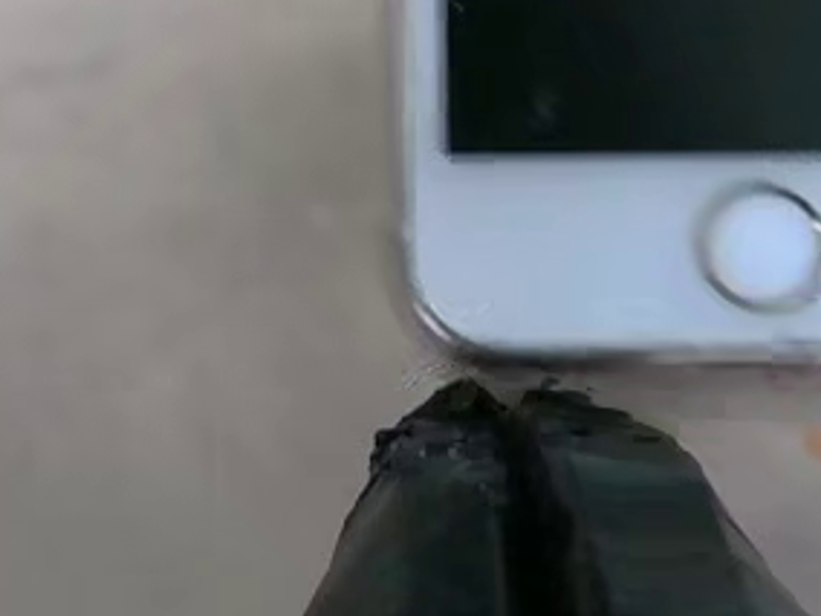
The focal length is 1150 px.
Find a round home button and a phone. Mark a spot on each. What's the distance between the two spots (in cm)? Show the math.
Round home button: pixel (764, 241), depth ≈ 10.1 cm
Phone: pixel (764, 157), depth ≈ 10.2 cm
Gap across the image ≈ 0.8 cm
Depth gap = 10.2 − 10.1 = 0.1 cm
Straight-line distance = √(gap across the image² + depth gap²) = √(0.8² + 0.1²) = 0.8 cm
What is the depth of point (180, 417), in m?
0.10
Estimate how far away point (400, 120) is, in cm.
10.5
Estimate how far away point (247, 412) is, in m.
0.10
